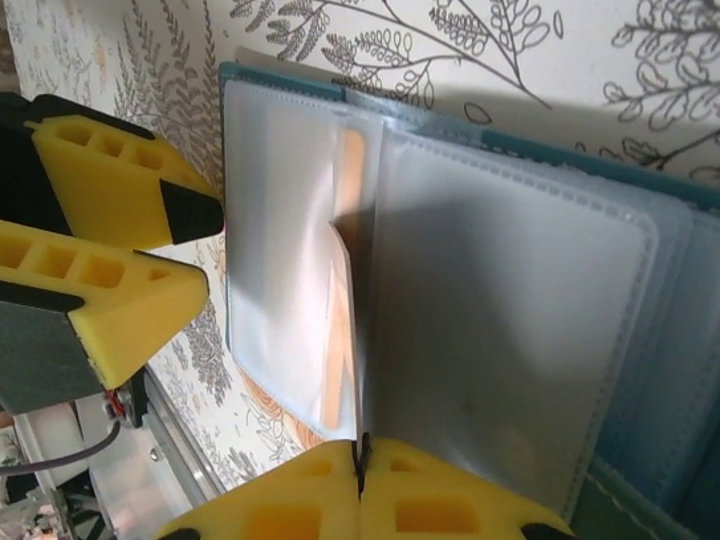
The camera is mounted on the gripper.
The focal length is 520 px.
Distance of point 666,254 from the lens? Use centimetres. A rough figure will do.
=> Approximately 7 cm.
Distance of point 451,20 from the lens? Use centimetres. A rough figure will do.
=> Approximately 9 cm.
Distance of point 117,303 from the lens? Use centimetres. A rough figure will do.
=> Approximately 13 cm.
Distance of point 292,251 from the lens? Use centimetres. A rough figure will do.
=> Approximately 14 cm.
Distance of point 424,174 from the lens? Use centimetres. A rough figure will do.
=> Approximately 9 cm.
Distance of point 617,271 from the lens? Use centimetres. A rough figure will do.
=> Approximately 7 cm.
